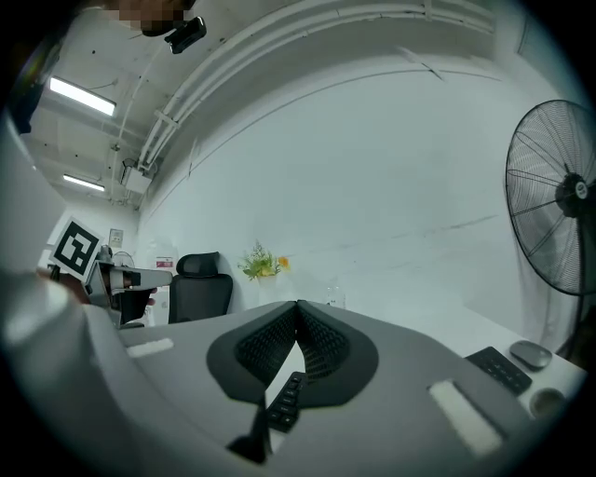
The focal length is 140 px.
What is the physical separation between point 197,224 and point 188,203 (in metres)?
0.386

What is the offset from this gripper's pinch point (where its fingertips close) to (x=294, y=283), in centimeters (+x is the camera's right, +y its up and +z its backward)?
(-1.1, -16.4, -50.4)

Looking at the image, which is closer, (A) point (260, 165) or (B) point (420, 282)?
(B) point (420, 282)

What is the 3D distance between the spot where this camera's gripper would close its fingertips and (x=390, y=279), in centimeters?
50.4

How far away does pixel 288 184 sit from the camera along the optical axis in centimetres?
70.2

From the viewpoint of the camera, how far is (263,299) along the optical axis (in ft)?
1.567

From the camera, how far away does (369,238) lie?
51.1cm

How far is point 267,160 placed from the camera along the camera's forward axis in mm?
794

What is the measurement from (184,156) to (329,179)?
2.240 m

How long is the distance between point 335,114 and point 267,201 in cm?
64.7

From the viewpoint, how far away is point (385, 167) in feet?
1.687

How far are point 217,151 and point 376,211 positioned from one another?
4.660 feet

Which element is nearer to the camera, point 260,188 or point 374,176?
point 374,176

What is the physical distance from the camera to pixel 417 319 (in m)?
0.382

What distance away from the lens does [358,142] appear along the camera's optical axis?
57.4 cm

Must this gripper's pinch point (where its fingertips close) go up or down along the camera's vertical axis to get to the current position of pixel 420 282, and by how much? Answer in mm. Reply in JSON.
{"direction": "down", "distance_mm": 120}

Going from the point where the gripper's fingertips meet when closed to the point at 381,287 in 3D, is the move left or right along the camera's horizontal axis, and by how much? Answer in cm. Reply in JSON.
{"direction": "right", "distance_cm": 31.5}

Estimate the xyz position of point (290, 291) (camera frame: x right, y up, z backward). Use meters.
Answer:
(-0.040, -0.254, -0.614)

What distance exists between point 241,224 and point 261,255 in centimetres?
38.5

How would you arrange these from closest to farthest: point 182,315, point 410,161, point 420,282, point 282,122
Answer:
point 420,282 → point 410,161 → point 182,315 → point 282,122

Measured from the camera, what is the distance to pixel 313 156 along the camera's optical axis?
2.179 feet

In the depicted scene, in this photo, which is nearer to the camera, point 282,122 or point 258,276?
point 258,276

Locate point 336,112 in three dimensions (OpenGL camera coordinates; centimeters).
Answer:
(21.9, 71.4, -64.8)

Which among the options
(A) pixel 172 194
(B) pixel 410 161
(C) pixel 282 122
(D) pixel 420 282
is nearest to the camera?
(D) pixel 420 282

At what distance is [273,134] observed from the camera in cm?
81.9

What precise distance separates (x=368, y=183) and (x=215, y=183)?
109.1 cm

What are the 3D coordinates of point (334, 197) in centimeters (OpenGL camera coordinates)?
(15.7, 16.7, -59.1)
